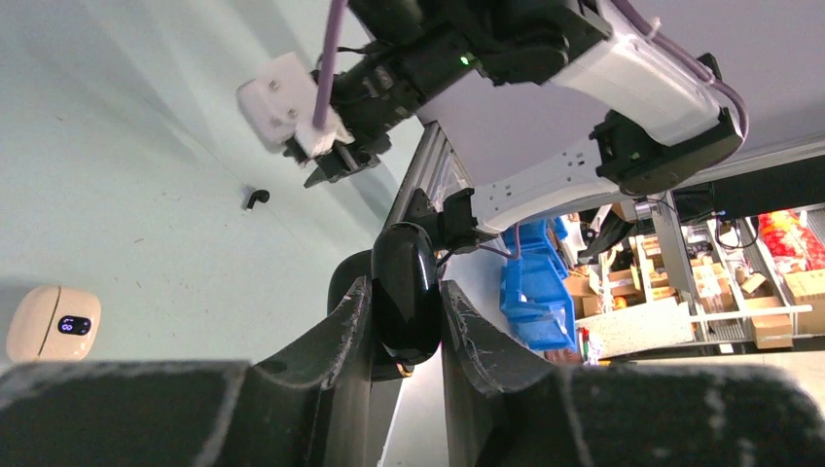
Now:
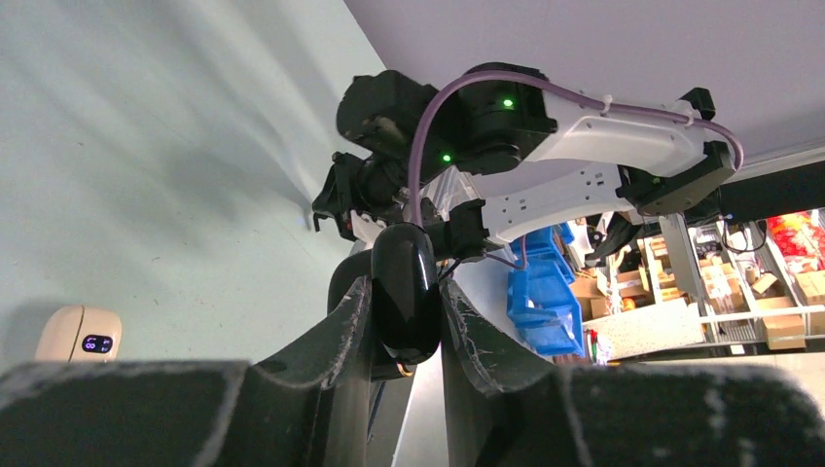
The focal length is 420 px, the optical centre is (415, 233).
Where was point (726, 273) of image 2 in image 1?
[716, 273]
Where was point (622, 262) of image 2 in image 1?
[614, 261]
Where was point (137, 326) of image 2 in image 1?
[118, 309]
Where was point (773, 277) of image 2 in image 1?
[762, 277]
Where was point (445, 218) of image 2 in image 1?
[438, 209]
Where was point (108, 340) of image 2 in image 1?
[86, 321]
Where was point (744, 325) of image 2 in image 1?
[733, 324]
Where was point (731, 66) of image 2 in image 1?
[727, 60]
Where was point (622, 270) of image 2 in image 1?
[614, 269]
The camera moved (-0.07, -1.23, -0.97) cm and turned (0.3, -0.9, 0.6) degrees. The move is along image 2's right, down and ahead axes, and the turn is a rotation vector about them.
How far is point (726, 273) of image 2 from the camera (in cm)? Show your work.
Match in image 1: (716, 273)
Lens distortion: small
Corrected for the turn = (716, 273) rotated by (-0.3, 0.9, -0.6) degrees = (727, 272)
Shift in x = 727 - 726 = 1 px, too small to triangulate
Depth by eye ≈ 355.6 cm
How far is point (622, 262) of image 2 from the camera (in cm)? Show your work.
Match in image 1: (614, 261)
Lens distortion: small
Corrected for the turn = (614, 261) rotated by (-0.3, 0.9, -0.6) degrees = (623, 261)
Shift in x = 623 - 622 = 1 px, too small to triangulate
Depth by eye ≈ 416.9 cm
